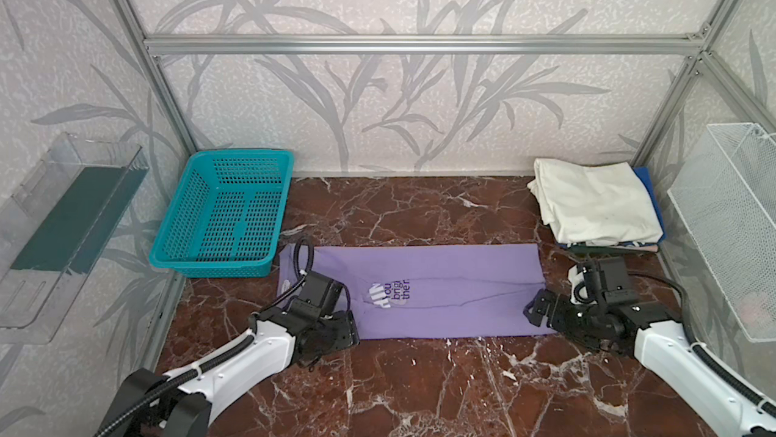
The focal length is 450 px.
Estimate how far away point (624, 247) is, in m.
1.035
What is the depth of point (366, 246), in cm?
109.2
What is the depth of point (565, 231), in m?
1.007
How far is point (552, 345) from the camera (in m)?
0.930
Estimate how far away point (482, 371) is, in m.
0.894
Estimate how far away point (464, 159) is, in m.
1.253
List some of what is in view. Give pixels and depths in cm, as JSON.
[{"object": "teal plastic basket", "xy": [226, 218], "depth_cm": 114.3}, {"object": "folded blue t-shirt", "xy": [644, 173], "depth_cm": 120.3}, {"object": "folded cream t-shirt", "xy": [606, 203], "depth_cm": 106.1}]
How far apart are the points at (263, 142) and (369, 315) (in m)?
0.571
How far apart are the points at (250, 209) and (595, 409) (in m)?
0.905
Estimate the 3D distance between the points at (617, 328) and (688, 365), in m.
0.106
